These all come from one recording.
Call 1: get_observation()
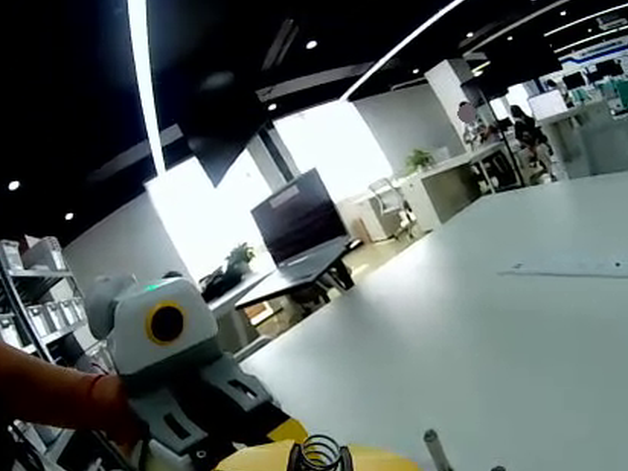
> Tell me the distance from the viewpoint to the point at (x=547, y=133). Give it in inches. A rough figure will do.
58
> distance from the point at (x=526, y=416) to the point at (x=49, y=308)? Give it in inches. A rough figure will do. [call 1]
108
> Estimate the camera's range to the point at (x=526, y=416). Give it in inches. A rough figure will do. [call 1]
9
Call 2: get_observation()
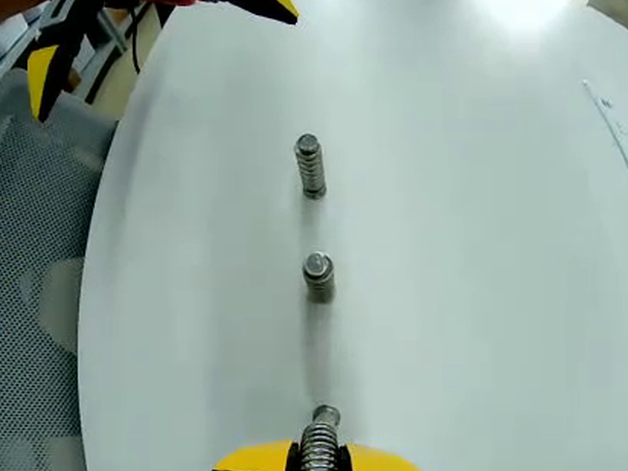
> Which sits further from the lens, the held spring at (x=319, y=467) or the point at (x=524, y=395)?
point at (x=524, y=395)
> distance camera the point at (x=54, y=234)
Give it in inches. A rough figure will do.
9
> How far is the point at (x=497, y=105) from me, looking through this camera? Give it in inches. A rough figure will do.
11
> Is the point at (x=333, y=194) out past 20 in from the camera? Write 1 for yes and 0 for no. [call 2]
0
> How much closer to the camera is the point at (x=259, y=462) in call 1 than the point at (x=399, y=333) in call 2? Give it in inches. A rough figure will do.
5
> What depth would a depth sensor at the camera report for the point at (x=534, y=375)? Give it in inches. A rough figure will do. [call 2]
7
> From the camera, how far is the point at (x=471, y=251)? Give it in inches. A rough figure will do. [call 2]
8
